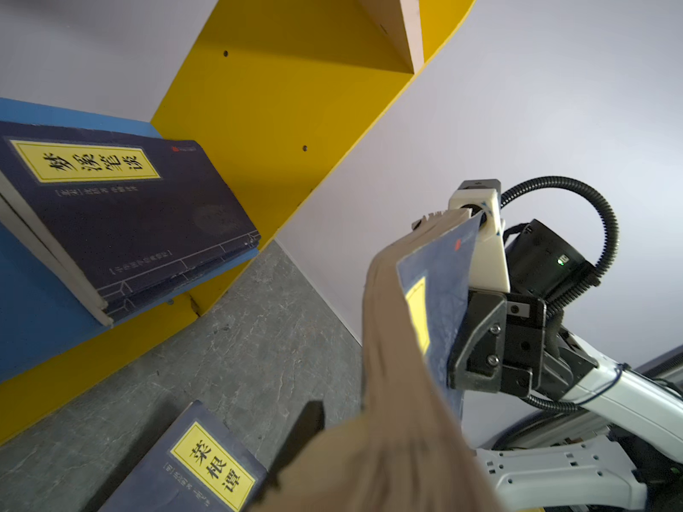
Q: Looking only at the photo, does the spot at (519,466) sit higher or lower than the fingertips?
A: lower
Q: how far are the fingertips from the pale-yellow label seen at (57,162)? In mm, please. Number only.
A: 265
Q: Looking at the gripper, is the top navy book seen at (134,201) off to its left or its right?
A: left
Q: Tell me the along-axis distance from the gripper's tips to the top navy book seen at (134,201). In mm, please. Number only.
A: 168
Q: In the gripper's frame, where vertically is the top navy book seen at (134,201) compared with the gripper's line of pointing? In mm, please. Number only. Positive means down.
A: -16
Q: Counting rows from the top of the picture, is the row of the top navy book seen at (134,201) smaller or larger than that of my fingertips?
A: smaller
